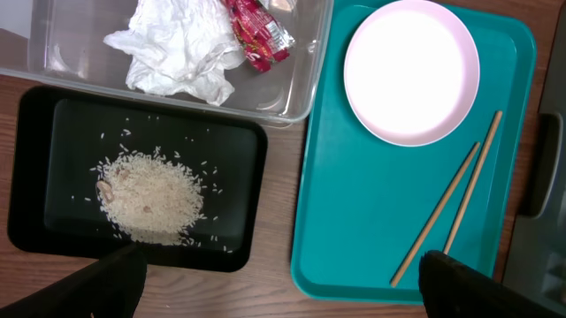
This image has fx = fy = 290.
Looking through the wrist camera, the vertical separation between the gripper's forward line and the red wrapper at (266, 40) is 50 mm up.
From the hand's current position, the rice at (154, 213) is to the left.
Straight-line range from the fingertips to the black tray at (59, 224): 391 mm.
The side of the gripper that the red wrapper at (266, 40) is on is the left.
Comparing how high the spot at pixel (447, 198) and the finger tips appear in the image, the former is higher.
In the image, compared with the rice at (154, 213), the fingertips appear lower.
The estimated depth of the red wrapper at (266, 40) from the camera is 340 mm.
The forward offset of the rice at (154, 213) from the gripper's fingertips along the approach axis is 230 mm.
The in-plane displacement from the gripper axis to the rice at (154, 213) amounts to 168 mm left and 153 mm down.
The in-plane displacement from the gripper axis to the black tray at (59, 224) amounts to 284 mm left and 160 mm down.
